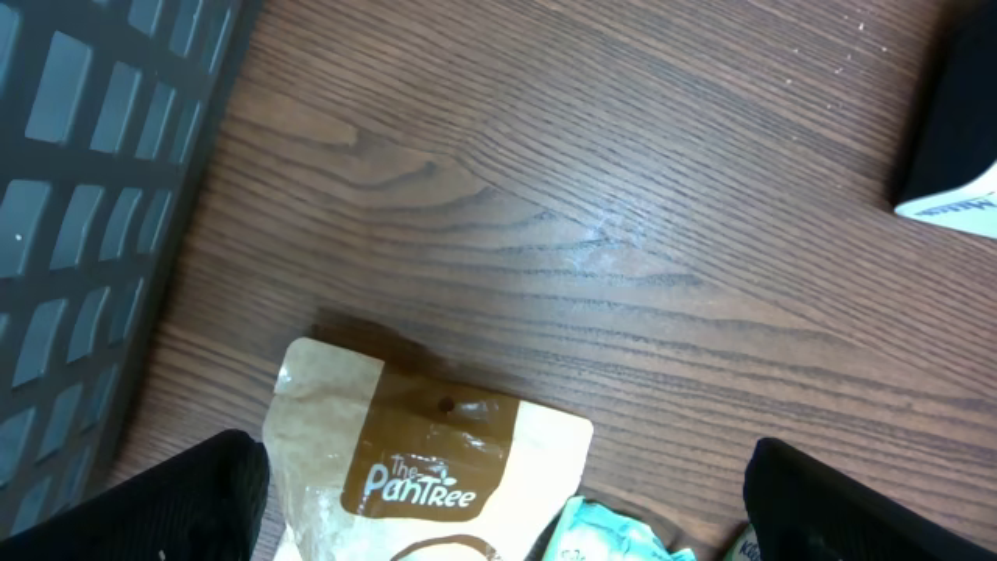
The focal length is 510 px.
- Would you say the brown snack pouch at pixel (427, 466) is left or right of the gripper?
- Left.
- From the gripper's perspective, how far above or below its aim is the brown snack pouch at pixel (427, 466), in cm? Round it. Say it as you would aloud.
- Ten centimetres down.
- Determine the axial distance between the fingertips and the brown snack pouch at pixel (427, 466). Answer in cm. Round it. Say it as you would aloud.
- Ten centimetres.
